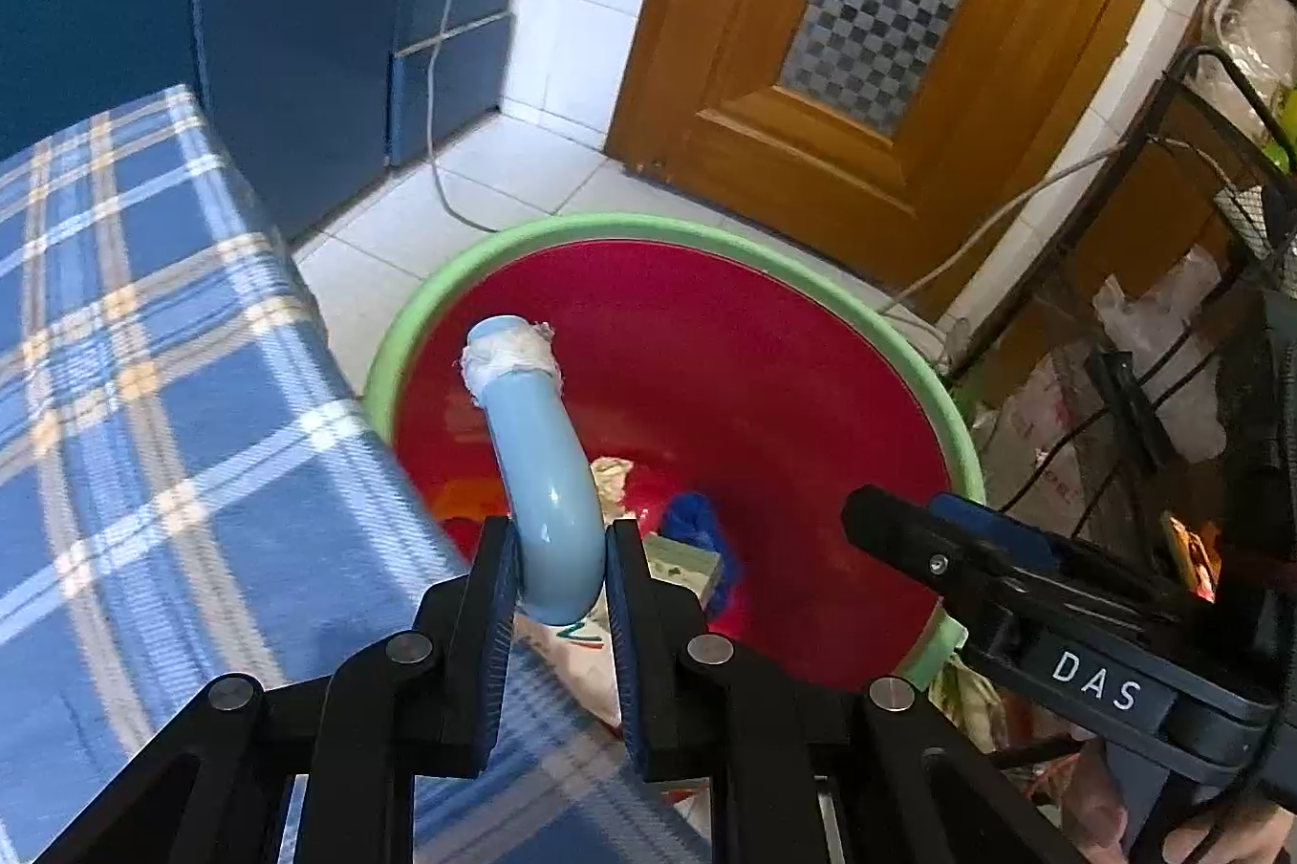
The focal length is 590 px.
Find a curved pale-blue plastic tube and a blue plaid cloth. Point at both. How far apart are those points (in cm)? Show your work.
Curved pale-blue plastic tube: pixel (544, 468), depth ≈ 12.2 cm
Blue plaid cloth: pixel (103, 477), depth ≈ 12.4 cm
Offset in the image plane ≈ 12.3 cm
Depth offset = 12.4 - 12.2 = 0.2 cm
Distance = √(offset in the image plane² + depth offset²) = √(12.3² + 0.2²) = 12.3 cm
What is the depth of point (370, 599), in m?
0.12
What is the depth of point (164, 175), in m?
0.20
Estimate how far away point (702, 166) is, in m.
1.14
